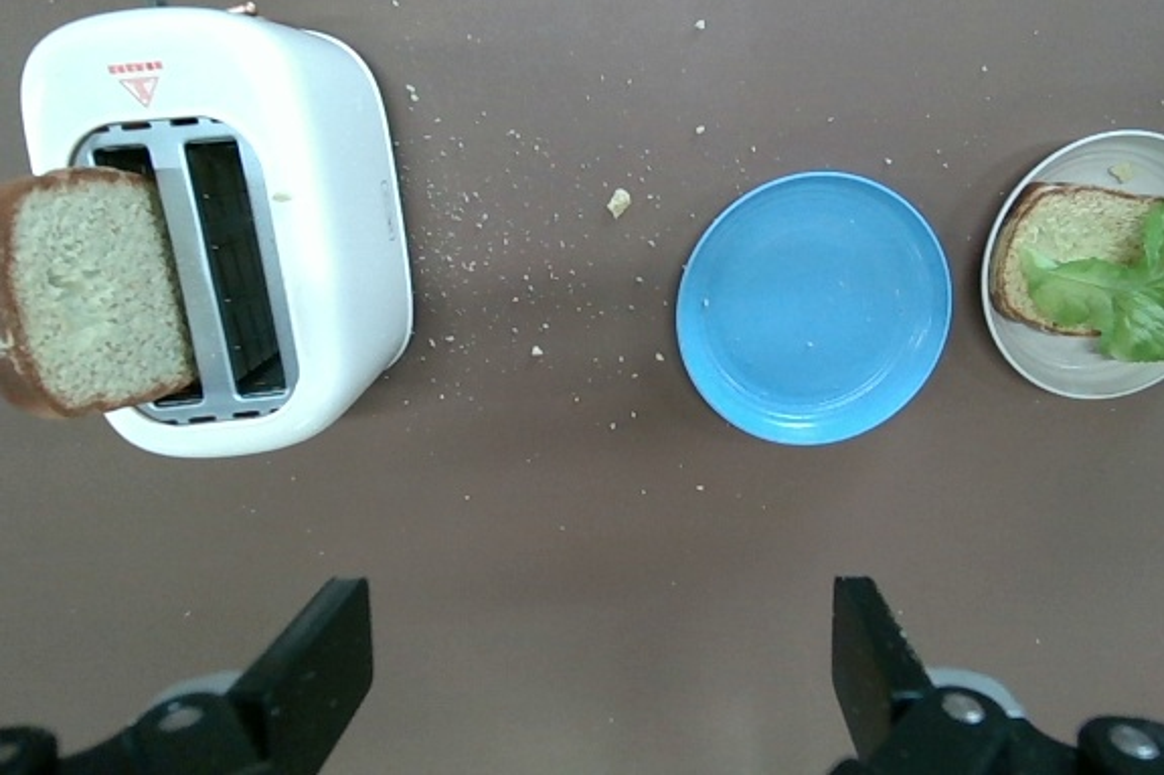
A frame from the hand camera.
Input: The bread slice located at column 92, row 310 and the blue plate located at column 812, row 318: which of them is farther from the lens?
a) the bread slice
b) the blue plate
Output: b
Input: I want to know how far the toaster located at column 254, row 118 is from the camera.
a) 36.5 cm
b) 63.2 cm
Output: a
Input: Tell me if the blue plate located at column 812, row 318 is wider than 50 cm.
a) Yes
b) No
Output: b
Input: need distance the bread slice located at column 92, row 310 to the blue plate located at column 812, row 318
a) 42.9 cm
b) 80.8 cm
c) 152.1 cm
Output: a
